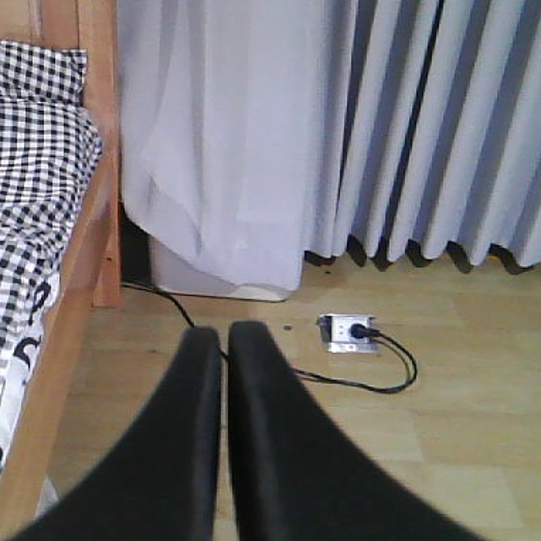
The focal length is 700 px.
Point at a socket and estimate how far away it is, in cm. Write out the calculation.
Pixel: (336, 326)
Opposite edges: (347, 315), (347, 351)
Size in the image = 351 - 315 = 36 px
Actual size ≈ 8.0 cm
Depth = focal length · actual size / size in the image = 700 · 8.0 / 36 = 155.6 cm
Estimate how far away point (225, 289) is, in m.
1.627
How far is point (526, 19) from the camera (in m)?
1.511
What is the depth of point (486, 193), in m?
1.690
